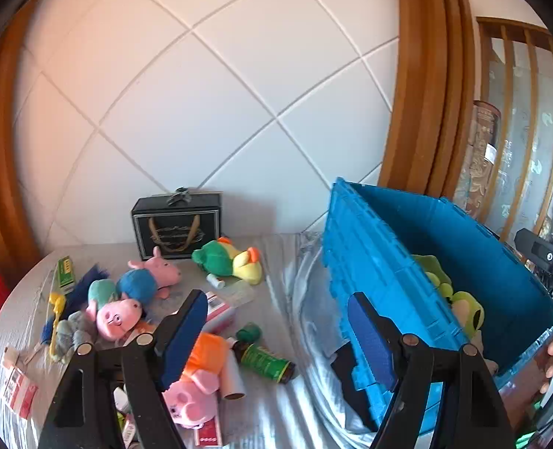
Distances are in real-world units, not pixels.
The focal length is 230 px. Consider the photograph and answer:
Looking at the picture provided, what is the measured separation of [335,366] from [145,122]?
2.554 ft

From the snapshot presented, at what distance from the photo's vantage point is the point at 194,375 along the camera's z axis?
0.26 metres

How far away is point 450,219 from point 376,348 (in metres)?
0.61

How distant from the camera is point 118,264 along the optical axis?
0.58 meters

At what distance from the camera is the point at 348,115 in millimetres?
664

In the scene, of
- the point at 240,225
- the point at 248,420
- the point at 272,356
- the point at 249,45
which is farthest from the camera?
the point at 240,225

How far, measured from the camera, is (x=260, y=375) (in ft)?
1.19

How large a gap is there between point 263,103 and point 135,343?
66.2cm

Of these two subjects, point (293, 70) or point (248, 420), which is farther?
point (293, 70)

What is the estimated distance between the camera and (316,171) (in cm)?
73.3

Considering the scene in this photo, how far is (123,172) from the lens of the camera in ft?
1.88

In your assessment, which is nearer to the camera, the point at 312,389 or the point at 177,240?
the point at 312,389

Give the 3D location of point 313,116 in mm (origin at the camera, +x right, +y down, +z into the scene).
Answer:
(115, -335, 645)

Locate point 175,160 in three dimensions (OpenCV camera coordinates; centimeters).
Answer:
(-30.0, -19.1, 61.0)

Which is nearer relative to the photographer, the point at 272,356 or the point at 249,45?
the point at 272,356

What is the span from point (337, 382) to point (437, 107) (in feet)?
2.81

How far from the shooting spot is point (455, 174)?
654 millimetres

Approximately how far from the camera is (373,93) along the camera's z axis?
2.112 feet

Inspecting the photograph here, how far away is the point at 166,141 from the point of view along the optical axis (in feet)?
1.89

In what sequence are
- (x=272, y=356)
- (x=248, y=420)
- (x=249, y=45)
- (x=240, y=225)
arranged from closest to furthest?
(x=248, y=420) → (x=272, y=356) → (x=249, y=45) → (x=240, y=225)

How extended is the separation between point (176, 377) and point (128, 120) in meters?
0.69

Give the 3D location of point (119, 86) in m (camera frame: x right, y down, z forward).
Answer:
(-0.441, -0.396, 0.438)

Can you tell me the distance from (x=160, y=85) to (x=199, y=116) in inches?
6.23
